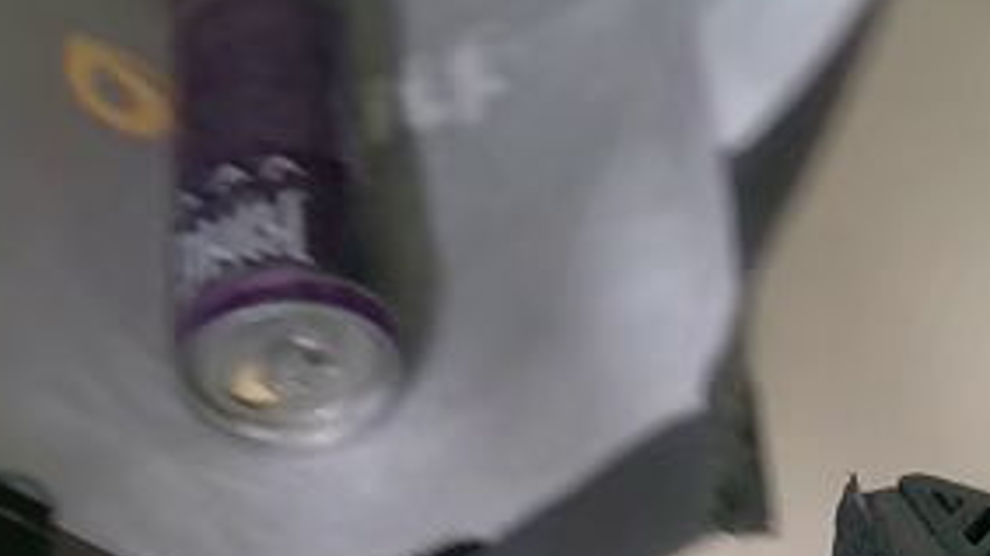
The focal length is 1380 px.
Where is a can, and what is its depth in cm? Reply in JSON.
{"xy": [274, 194], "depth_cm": 34.0}
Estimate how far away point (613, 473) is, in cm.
28.0
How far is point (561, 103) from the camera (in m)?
0.40
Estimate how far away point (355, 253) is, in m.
0.34
